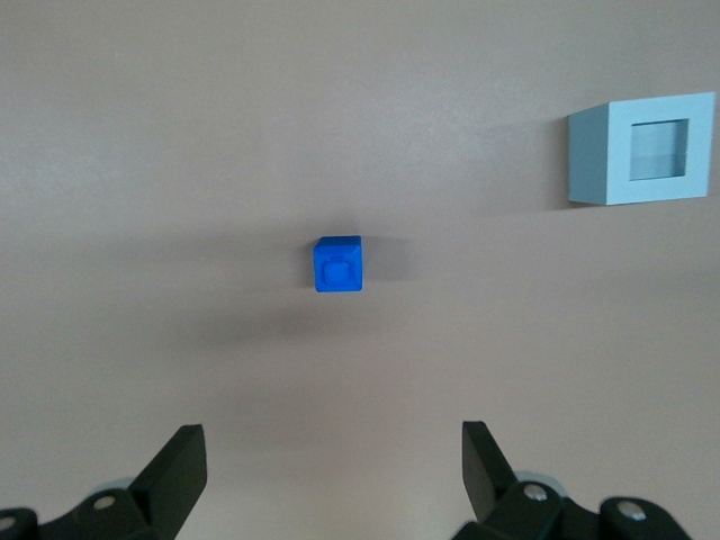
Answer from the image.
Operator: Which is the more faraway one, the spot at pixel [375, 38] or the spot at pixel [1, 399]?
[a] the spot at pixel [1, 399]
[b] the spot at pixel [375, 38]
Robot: [a] the spot at pixel [1, 399]
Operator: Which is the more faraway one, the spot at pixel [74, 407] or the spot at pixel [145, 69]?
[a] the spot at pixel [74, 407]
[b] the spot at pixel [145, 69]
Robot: [a] the spot at pixel [74, 407]
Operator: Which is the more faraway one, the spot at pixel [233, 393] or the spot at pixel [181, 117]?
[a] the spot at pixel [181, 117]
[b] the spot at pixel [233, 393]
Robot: [b] the spot at pixel [233, 393]
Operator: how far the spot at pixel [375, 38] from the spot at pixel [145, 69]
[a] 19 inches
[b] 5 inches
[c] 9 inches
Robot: [c] 9 inches
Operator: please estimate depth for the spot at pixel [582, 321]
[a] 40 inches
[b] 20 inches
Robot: [b] 20 inches
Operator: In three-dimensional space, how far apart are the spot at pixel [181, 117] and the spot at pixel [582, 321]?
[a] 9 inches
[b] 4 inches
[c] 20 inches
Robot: [c] 20 inches
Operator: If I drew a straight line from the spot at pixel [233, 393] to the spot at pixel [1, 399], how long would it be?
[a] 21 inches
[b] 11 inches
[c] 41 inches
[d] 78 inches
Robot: [b] 11 inches
